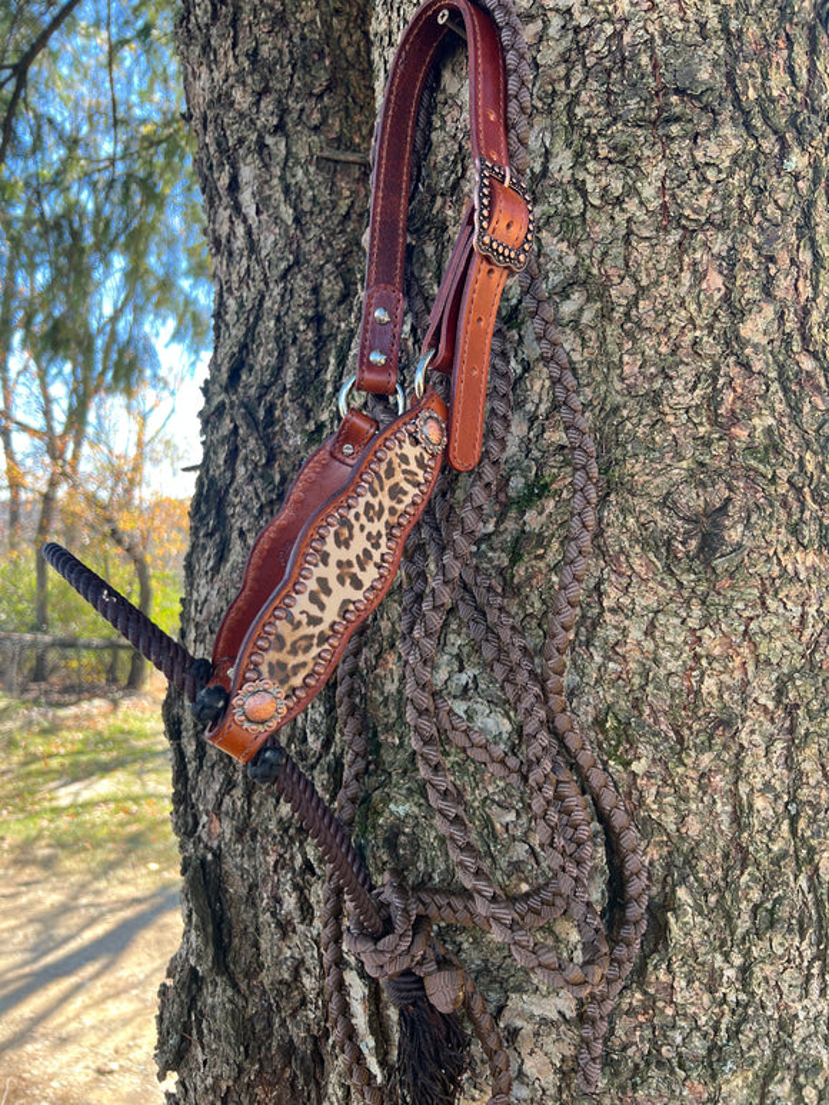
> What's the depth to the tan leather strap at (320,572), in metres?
Looks like 0.598 m.
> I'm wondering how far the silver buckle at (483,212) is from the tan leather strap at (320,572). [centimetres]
Somewhere around 21.7 cm.
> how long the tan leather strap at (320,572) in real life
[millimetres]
225 mm or so.
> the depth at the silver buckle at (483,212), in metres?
Roughly 0.615 m.
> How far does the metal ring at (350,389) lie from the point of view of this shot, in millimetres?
I'd say 720 mm.
